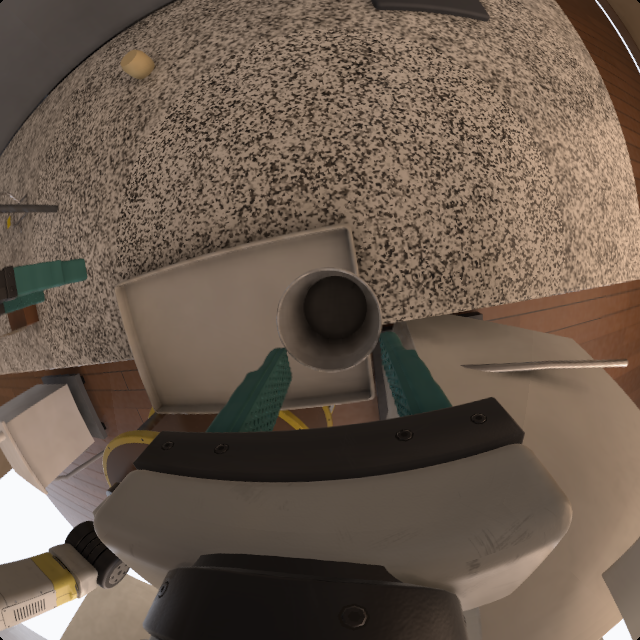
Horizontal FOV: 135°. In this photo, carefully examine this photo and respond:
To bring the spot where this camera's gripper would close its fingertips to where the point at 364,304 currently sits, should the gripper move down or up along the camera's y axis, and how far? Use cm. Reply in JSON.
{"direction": "up", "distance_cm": 3.9}

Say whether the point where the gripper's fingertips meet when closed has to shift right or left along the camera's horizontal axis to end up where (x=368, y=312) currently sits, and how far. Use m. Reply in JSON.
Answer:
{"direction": "right", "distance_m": 0.033}

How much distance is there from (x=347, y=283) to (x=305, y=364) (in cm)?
10.1

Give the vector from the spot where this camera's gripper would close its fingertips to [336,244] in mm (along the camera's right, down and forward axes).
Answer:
(15, -137, 209)

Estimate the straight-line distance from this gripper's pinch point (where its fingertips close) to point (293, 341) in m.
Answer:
0.034

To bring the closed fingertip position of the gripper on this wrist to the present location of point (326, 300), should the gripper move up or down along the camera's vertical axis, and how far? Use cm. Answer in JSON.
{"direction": "up", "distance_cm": 4.3}

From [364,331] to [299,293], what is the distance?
0.063m

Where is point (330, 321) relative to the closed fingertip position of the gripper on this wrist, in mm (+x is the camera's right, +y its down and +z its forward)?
(0, -23, 75)

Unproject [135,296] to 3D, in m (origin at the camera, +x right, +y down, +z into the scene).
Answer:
(-0.357, -0.045, 0.440)

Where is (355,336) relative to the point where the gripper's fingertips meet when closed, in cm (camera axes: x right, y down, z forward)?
(2.2, -1.0, 5.8)

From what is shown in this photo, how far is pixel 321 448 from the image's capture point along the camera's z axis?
0.209 ft

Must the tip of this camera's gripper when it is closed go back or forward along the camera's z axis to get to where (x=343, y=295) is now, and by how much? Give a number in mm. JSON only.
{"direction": "forward", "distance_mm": 69}

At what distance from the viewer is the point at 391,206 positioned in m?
0.376

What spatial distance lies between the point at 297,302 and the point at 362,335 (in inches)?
2.42

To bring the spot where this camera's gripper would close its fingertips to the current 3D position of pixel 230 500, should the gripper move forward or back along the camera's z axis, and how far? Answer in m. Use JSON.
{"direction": "back", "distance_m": 0.136}

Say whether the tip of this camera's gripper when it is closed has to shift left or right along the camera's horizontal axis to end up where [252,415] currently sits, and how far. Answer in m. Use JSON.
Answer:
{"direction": "left", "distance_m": 0.039}

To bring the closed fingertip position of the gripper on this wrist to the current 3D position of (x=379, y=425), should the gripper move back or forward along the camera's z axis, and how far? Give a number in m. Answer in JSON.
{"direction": "back", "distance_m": 0.115}

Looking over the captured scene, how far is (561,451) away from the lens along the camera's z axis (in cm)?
21.5

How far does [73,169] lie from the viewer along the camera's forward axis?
15.02 inches

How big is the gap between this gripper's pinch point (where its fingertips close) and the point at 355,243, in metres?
0.258
